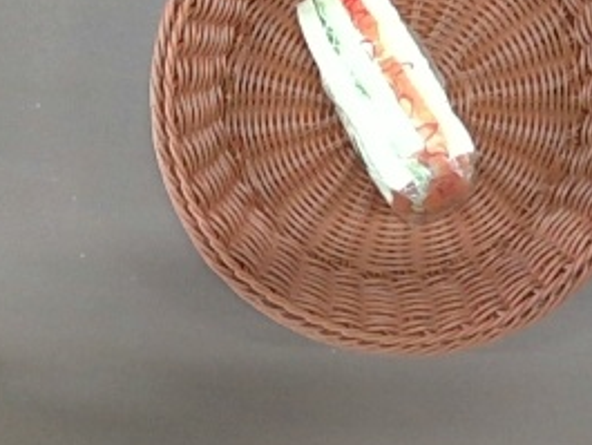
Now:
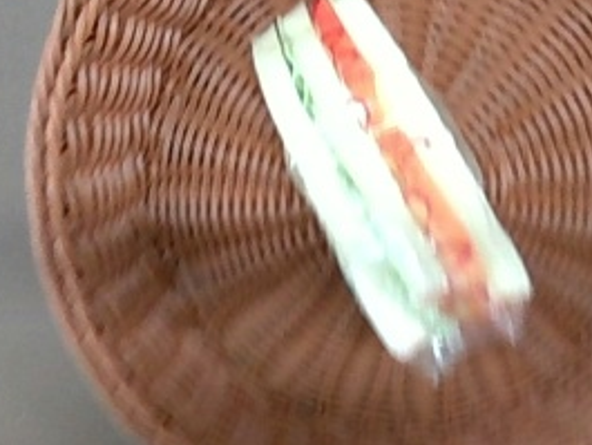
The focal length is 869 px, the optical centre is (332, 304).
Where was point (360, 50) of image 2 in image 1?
[368, 9]
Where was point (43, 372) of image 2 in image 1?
[149, 245]
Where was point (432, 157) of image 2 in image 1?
[414, 74]
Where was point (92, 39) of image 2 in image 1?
[194, 5]
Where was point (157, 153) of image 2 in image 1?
[231, 85]
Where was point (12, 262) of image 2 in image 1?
[128, 166]
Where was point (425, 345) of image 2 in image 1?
[411, 185]
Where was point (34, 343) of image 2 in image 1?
[143, 224]
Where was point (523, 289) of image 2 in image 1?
[470, 151]
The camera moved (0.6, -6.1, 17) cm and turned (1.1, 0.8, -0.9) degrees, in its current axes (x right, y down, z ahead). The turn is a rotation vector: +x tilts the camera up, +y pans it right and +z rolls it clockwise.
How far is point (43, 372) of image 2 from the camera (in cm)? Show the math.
In image 1: (149, 245)
Lens distortion: small
With the camera's turn undone = (149, 245) rotated by (-1.1, -0.8, 0.9) degrees = (137, 259)
Disparity in y = 259 - 372 = -113 px
Pixels from centre = 259 - 304 = -45 px
Depth = (focal length × move down - pixels from centre × move ahead) / disparity = (869 × (-6.1) - (-45) × 17) / (-113) = (-5300.9 - (-765)) / (-113) = -4535.9 / (-113) = 40.1 cm
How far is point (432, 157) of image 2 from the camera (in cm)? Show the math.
In image 1: (414, 74)
Lens distortion: small
With the camera's turn undone = (414, 74) rotated by (-1.1, -0.8, 0.9) degrees = (405, 93)
Disparity in y = 93 - 157 = -64 px
Pixels from centre = 93 - 304 = -211 px
Depth = (focal length × move down - pixels from centre × move ahead) / disparity = (869 × (-6.1) - (-211) × 17) / (-64) = (-5300.9 - (-3587)) / (-64) = -1713.9 / (-64) = 26.8 cm
